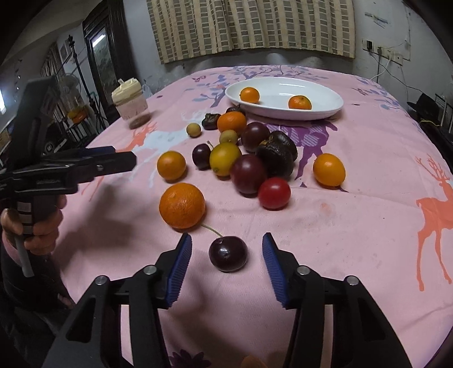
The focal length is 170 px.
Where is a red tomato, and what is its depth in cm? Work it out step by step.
Pixel: (274, 193)
Endpoints: (257, 193), (291, 193)
Apparent span = 291 - 257 = 34 px
Real span ≈ 3.1 cm
Distance = focal length × real span / apparent span = 170 × 3.1 / 34 = 15.5 cm
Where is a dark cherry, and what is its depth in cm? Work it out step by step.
Pixel: (228, 254)
Endpoints: (208, 254), (248, 254)
Apparent span = 248 - 208 = 40 px
Real span ≈ 3.0 cm
Distance = focal length × real span / apparent span = 170 × 3.0 / 40 = 12.8 cm
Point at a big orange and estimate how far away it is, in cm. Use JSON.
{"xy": [182, 205], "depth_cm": 14.7}
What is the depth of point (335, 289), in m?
0.06
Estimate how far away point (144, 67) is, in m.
1.20
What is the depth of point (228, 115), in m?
0.25
